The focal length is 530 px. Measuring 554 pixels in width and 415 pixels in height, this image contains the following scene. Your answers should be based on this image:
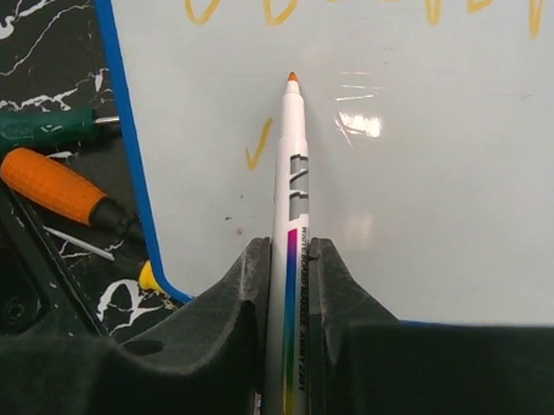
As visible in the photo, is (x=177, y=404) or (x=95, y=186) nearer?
(x=177, y=404)

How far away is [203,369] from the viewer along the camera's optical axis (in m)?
0.04

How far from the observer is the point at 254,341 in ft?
0.25

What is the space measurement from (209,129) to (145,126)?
0.03m

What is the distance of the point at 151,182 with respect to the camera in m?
0.23

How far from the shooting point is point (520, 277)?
9.26 inches

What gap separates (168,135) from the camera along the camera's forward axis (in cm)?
21.7

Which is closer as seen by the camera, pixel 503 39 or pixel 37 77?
pixel 503 39

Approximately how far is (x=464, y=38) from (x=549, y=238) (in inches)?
3.96

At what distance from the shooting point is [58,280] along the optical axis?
317 mm

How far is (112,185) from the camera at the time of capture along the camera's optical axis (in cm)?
33.1

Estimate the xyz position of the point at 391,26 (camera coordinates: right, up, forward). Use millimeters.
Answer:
(39, 62, 174)

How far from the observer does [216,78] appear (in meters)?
0.20

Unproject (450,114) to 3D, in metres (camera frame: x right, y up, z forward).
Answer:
(0.065, 0.035, 0.191)

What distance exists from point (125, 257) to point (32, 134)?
0.308 ft

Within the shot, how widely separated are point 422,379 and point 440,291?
0.23 m

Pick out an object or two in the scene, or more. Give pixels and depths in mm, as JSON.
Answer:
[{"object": "marker", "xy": [292, 153], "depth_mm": 142}]

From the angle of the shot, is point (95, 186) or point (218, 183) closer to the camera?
point (218, 183)
